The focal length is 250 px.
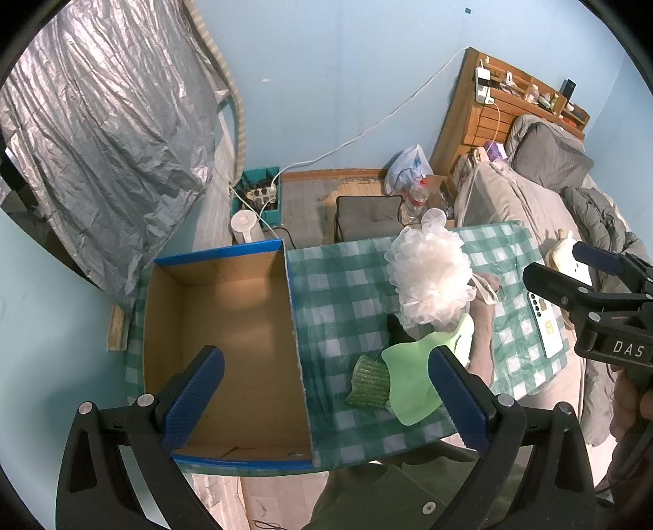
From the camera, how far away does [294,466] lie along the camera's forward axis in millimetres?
218

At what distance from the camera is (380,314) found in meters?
0.40

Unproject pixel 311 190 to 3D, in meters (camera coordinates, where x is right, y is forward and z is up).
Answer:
(-0.078, 1.418, 0.498)

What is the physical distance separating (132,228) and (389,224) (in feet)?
3.07

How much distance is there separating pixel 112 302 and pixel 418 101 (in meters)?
1.41

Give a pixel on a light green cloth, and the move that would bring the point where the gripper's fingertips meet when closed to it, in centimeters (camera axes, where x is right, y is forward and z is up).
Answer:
[412,374], offset (12.8, 19.6, -11.1)

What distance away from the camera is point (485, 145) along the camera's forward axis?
0.97 metres

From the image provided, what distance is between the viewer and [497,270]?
440mm

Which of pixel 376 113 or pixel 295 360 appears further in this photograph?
pixel 376 113

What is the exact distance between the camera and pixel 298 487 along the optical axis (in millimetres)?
770

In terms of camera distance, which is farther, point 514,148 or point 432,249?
point 514,148

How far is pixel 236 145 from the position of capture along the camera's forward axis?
1.04 metres

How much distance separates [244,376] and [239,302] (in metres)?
0.12

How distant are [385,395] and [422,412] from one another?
0.206 ft

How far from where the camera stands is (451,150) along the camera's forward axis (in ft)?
3.62

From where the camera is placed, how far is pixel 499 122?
0.84 meters

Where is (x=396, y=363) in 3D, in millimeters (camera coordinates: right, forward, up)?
(105, 341, -132)

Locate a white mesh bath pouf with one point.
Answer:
(429, 281)

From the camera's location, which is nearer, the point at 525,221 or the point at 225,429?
the point at 225,429

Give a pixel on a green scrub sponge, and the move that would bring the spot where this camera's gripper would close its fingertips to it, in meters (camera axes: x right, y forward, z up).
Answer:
(367, 383), offset (0.062, 0.207, -0.125)
